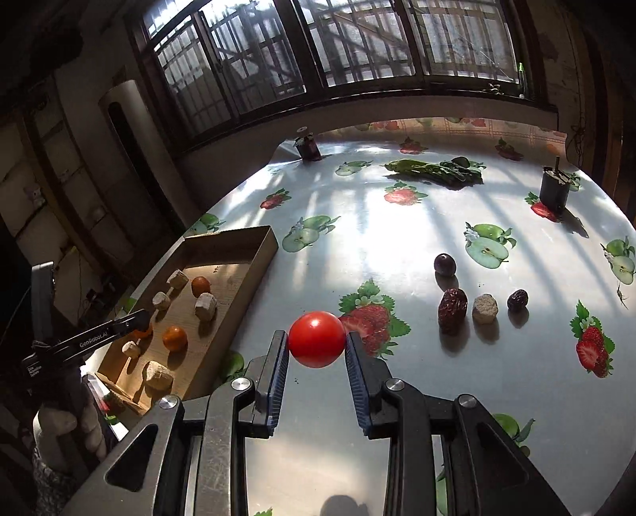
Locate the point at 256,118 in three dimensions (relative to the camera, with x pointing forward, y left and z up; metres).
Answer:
(1.412, 0.403, 1.087)

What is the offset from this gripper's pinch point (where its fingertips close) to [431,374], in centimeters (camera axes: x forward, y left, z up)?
(4.7, -9.8, -4.8)

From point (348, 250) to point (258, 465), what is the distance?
0.270 m

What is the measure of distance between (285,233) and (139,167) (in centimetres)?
184.3

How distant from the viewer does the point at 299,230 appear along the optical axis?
388 mm

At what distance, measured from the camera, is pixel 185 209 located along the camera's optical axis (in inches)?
71.17

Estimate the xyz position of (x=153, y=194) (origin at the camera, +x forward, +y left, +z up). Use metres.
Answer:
(1.583, 1.295, 0.642)

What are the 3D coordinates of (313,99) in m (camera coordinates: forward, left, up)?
(1.211, 0.007, 1.063)

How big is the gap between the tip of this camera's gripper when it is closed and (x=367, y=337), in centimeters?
10.8

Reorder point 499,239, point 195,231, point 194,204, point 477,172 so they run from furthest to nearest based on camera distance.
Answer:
point 194,204, point 195,231, point 477,172, point 499,239

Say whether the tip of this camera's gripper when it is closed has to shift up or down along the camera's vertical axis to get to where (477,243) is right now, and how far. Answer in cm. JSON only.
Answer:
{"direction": "up", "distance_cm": 7.6}

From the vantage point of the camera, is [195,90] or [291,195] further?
[195,90]

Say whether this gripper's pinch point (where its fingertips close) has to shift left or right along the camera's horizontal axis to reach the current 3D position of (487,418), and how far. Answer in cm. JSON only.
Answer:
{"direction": "right", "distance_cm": 5.4}

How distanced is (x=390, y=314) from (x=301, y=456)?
0.514ft

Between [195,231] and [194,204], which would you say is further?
[194,204]

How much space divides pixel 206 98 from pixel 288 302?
2009 mm

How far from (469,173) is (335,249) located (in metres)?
0.298

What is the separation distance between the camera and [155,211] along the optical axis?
171.3cm

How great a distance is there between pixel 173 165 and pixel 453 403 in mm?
2204

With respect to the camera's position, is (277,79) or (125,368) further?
(277,79)

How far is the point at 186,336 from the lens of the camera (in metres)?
0.269

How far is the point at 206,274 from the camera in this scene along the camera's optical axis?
370mm

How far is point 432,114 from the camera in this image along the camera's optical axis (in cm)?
92.0

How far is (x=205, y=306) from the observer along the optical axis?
0.914ft

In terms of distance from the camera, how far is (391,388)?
75 mm

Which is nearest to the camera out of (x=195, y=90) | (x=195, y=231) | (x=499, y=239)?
(x=499, y=239)

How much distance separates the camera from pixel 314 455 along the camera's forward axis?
0.155 metres
